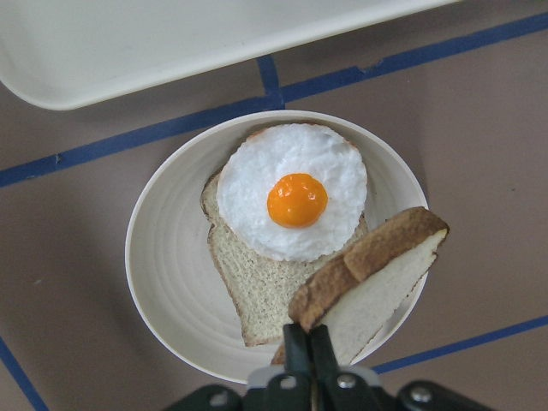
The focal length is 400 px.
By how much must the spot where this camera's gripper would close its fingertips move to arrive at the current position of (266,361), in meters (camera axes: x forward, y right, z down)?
(0.136, -0.020, 0.059)

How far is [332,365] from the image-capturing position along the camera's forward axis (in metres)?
0.125

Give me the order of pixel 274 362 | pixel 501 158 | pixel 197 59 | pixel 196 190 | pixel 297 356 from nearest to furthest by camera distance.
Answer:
1. pixel 297 356
2. pixel 274 362
3. pixel 197 59
4. pixel 196 190
5. pixel 501 158

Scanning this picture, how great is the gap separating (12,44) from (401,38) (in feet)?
0.729

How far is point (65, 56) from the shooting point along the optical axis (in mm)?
221

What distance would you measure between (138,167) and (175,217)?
1.54 inches

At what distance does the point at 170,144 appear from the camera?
246 millimetres

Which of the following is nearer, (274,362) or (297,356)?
(297,356)

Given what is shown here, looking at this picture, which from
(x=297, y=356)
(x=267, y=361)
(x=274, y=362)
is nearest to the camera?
(x=297, y=356)

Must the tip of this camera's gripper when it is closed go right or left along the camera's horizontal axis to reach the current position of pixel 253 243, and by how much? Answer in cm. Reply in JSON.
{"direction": "left", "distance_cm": 2.7}

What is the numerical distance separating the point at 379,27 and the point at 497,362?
297 mm

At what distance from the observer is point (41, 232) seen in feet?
0.842

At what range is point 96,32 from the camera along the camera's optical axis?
0.718 feet

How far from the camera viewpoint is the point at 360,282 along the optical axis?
6.25 inches

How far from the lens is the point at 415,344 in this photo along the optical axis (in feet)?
1.066

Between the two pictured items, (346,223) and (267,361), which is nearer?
(346,223)

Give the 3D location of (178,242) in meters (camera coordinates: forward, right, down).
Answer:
(0.262, -0.067, 0.026)

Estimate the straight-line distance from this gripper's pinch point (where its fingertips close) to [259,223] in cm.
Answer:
9.7

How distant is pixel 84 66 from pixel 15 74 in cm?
3.7

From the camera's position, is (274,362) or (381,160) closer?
(274,362)

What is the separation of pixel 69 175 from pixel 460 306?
0.301m

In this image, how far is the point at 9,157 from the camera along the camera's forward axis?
0.238 metres

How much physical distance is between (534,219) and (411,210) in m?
0.171

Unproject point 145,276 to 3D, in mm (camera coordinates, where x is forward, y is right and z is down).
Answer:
(257, -87, 48)

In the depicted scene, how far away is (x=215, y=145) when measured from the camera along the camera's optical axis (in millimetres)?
234

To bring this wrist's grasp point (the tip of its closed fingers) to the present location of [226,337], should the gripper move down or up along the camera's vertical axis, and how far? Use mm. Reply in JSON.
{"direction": "down", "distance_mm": 38}

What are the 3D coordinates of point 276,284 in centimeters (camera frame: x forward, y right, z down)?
(26.5, -0.1, 5.5)
